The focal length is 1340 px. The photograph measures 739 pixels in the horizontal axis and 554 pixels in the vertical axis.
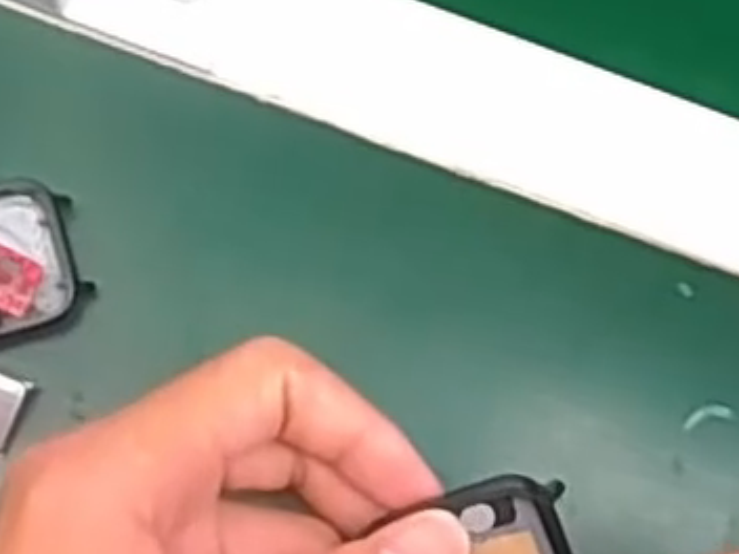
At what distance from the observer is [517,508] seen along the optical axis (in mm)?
284

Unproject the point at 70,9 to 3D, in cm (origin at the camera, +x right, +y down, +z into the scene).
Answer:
(-7.6, -6.8, 34.0)

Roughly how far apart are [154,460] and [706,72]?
0.200 meters

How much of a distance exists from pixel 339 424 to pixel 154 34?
12.4cm

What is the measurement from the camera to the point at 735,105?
1.217 ft

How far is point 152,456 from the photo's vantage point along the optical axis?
25.1 centimetres

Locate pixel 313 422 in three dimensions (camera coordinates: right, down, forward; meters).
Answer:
(-0.012, 0.030, 0.275)

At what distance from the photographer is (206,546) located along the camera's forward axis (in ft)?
0.917

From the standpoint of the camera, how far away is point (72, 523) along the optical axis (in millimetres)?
242

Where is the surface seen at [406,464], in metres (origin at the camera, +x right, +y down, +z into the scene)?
(0.008, 0.039, 0.279)

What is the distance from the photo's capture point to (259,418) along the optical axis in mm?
267

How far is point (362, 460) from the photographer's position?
279 mm

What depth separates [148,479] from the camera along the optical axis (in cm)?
25.0

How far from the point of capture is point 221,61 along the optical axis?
0.346 metres
